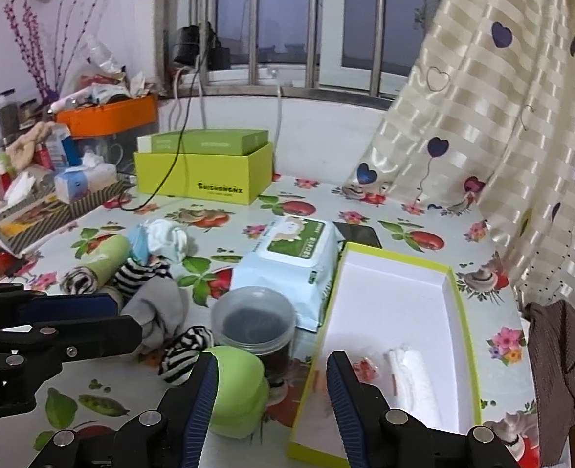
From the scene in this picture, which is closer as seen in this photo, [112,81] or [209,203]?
[209,203]

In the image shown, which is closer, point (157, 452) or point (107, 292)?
point (157, 452)

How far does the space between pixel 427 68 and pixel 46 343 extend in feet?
2.15

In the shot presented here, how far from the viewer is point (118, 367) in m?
0.24

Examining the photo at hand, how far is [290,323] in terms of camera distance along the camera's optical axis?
0.23 m

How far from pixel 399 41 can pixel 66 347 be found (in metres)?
0.80

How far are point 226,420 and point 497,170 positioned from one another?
617 millimetres

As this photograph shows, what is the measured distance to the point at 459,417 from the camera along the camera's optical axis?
0.20 meters

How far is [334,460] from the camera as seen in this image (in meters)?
0.16

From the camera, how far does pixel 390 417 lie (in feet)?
0.23

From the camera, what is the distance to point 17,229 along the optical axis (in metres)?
0.47

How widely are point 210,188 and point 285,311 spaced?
0.39 metres

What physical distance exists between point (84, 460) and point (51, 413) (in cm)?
22.7

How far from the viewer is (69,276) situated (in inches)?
9.91

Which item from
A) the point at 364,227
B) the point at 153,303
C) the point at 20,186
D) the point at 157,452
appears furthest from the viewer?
the point at 20,186

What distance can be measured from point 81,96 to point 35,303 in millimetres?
758

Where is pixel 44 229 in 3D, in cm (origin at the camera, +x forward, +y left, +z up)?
(45.1, 47.2, 3.1)

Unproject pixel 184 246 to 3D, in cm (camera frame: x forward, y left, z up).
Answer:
(38.7, 13.7, -1.4)

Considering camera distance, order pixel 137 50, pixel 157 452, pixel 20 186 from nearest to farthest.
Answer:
pixel 157 452 < pixel 20 186 < pixel 137 50

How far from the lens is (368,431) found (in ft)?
0.22

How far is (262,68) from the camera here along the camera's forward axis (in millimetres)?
651

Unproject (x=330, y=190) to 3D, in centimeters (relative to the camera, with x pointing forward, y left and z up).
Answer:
(67.1, -9.7, 10.0)

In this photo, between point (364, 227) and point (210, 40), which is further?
point (210, 40)
